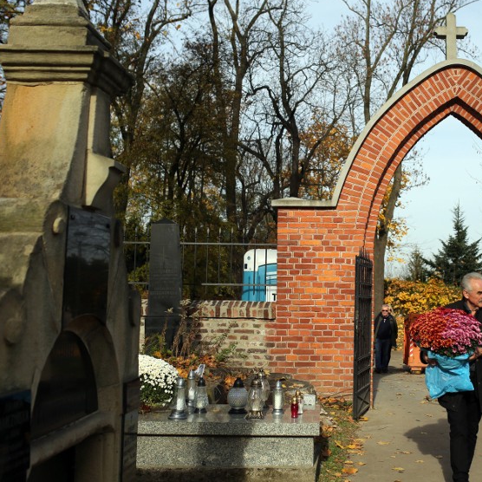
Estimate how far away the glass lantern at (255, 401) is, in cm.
666.0
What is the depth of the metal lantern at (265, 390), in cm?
702.3
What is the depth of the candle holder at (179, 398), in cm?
666.8
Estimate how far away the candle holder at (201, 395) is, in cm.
689.5
